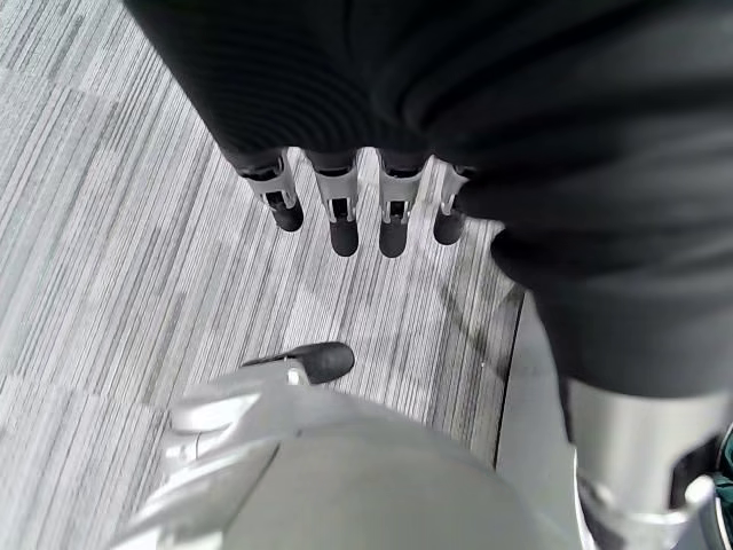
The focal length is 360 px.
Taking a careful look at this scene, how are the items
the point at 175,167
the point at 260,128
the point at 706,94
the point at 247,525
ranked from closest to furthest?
the point at 706,94
the point at 260,128
the point at 247,525
the point at 175,167

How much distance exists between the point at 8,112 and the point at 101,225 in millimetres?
207

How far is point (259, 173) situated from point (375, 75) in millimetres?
64

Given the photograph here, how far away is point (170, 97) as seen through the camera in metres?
0.548

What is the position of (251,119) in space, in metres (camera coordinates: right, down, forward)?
(-0.028, -0.040, 0.081)

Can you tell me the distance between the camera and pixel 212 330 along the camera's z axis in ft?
1.675

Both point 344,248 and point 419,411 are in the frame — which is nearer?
point 344,248

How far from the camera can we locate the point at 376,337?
0.552m

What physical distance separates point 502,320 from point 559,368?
0.533m

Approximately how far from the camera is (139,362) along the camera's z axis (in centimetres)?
48.7

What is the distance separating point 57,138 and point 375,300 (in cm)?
50.8

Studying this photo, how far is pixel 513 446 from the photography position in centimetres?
50.0

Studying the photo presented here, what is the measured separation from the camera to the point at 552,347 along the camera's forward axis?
0.267 ft

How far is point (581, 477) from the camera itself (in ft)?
0.325

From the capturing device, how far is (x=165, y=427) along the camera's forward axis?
1.575ft

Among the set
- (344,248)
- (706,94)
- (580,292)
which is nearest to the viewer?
(706,94)

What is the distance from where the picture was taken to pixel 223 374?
504mm

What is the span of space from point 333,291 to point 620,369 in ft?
1.625

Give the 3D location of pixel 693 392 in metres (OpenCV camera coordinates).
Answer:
(0.059, 0.018, 0.067)

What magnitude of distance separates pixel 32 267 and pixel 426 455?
1.902 feet

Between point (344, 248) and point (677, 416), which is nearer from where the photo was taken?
point (677, 416)

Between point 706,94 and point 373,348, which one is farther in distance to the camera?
point 373,348

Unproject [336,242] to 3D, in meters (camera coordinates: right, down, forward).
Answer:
(-0.019, -0.025, 0.173)
